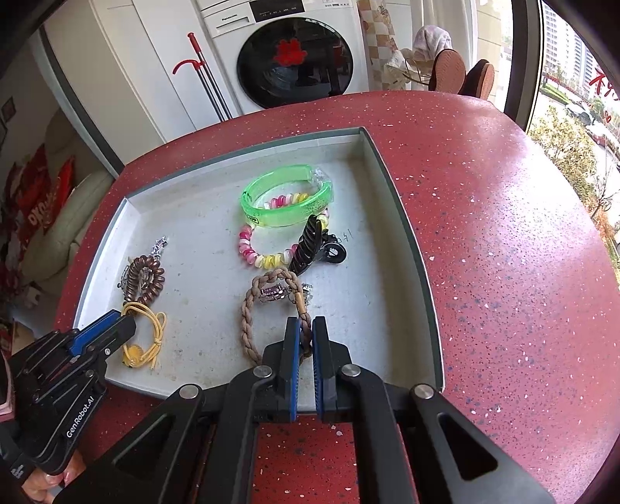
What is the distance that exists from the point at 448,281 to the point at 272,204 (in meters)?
0.146

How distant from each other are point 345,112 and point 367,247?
230mm

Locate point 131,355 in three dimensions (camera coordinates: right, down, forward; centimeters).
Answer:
(-14.0, 7.4, 14.6)

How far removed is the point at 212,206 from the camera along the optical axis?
21.8cm

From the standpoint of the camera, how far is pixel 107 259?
0.664 ft

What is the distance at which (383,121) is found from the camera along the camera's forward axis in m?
0.249

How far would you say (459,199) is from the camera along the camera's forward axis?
16.8 cm

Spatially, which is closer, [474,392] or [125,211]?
[474,392]

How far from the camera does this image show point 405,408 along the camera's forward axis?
6.3cm

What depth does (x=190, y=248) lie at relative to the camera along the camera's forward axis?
0.642ft

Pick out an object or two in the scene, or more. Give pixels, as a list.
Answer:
- translucent green plastic bangle [287,202]
- brown braided cord bracelet [248,322]

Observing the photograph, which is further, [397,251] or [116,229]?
[116,229]

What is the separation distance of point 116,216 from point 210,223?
0.143 meters

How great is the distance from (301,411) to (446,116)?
37.0 cm

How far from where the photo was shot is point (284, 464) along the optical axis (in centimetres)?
10.2

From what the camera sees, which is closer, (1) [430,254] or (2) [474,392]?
(2) [474,392]

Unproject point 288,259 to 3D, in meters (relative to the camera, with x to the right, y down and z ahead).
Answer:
(-0.010, -0.003, 0.159)

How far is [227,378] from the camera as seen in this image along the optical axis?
133 mm
